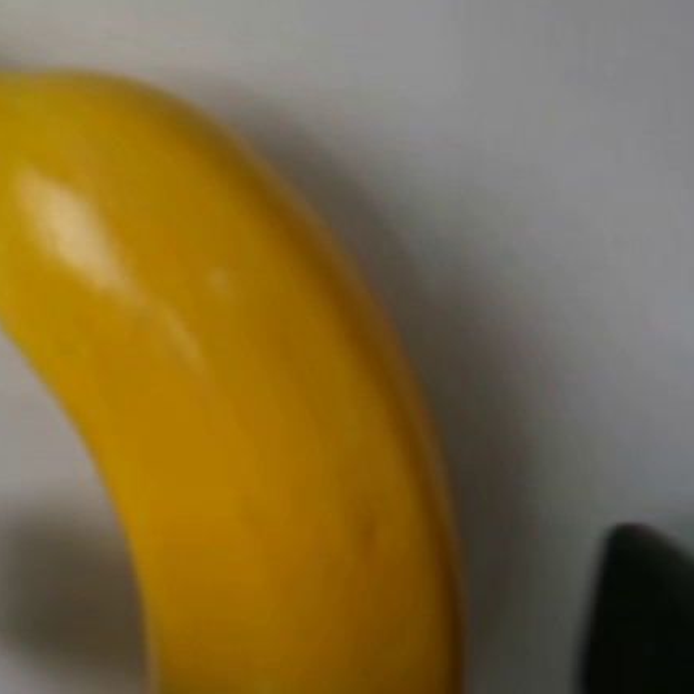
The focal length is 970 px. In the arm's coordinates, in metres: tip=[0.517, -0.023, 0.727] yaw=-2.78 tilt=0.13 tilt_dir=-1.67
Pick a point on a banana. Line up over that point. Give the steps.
Banana: at (245, 403)
Going straight down, the gripper lands at: (263, 563)
Error right in the picture ~ -0.005 m
Error up in the picture ~ 0.030 m
Picture right, in the arm's axes = (cos(yaw), sin(yaw)) = (cos(-2.78), sin(-2.78)) = (-0.935, -0.354)
Picture up, in the arm's axes = (-sin(yaw), cos(yaw)) = (0.354, -0.935)
Move = error right * picture right + error up * picture up = -0.005 * (-0.935, -0.354) + 0.030 * (0.354, -0.935) = (0.015, -0.026) m
Goal = tip + move = (0.517, -0.023) + (0.015, -0.026) = (0.532, -0.049) m
Length of the move = sqrt(0.015**2 + (-0.026)**2) = 0.030 m
Lined up to begin with (within 0.02 m)? 0.030 >= 0.02, so no
